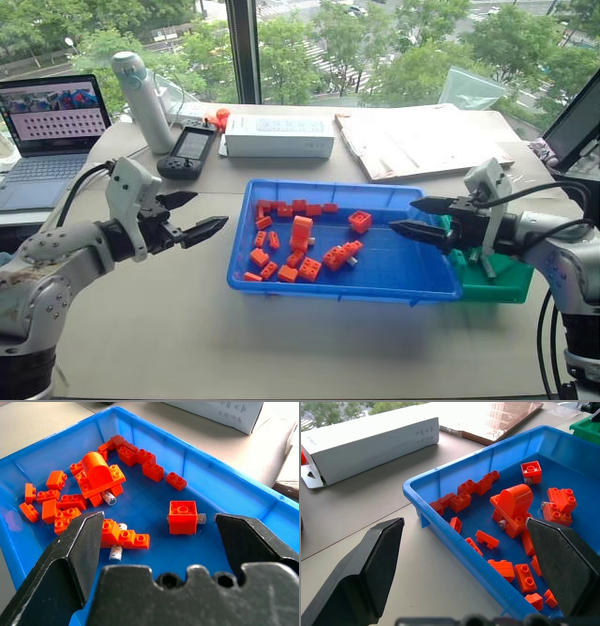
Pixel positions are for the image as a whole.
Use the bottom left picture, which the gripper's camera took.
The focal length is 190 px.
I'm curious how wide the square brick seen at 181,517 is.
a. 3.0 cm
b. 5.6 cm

a. 3.0 cm

